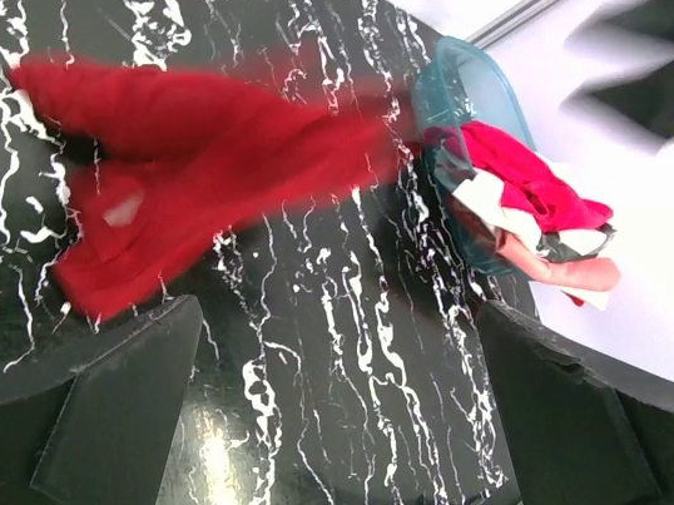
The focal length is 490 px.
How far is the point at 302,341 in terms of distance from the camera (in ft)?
1.380

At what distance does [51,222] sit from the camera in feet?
1.008

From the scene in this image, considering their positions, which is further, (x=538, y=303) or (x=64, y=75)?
(x=538, y=303)

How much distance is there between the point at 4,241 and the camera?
0.936 feet

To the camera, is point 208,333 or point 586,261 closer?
point 208,333

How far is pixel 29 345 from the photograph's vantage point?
27.8 centimetres

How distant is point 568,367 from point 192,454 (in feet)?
0.961

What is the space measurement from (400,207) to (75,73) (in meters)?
0.376

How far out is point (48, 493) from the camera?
0.075 metres

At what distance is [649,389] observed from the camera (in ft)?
0.263

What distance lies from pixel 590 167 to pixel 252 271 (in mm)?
638

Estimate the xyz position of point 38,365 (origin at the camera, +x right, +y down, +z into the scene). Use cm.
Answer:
(-5.6, 2.1, 9.1)

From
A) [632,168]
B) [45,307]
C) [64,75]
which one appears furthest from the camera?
[632,168]

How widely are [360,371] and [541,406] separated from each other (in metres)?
0.364

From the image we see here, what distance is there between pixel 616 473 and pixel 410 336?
45.8cm

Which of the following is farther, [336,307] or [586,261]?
[586,261]

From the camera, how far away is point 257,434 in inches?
14.28

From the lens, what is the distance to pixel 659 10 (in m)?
0.309

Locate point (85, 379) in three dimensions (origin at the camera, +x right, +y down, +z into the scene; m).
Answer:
(-0.044, 0.022, 0.085)

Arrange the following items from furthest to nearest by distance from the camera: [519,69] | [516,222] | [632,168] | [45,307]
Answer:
1. [519,69]
2. [632,168]
3. [516,222]
4. [45,307]

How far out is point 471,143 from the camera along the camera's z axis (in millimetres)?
630

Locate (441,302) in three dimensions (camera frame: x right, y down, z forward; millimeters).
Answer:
(128, 61, 594)

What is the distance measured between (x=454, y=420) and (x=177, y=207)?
1.261 ft
